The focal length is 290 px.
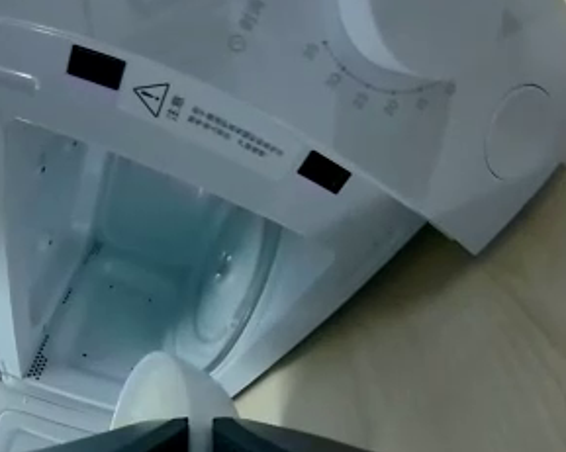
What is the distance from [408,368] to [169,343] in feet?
1.044

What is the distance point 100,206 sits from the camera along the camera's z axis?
380mm

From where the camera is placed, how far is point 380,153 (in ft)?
0.332

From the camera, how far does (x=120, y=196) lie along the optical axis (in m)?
0.390

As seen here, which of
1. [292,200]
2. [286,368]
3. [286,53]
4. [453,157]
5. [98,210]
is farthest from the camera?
[98,210]

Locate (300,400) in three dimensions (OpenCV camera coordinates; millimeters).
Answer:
(19, 131, 205)

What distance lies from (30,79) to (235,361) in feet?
0.742

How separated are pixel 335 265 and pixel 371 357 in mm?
64

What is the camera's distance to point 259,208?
140mm

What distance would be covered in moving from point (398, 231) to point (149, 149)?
127 mm

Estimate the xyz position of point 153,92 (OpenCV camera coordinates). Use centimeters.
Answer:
(-4.6, -5.2, 10.2)

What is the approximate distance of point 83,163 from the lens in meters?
0.295

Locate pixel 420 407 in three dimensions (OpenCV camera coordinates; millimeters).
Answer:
(75, 89, 135)

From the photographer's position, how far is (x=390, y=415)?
14.5 cm

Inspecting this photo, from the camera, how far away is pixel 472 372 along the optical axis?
0.406 ft

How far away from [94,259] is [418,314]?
0.433 m

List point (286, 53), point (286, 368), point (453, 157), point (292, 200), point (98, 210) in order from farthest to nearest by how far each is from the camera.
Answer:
point (98, 210)
point (286, 368)
point (292, 200)
point (453, 157)
point (286, 53)

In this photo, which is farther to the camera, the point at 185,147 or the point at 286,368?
the point at 286,368

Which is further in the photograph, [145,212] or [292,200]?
[145,212]

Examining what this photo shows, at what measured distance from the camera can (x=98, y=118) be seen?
0.337ft

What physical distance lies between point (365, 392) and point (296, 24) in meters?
0.183

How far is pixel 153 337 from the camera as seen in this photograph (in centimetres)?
35.7

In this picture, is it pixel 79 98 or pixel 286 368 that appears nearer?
pixel 79 98
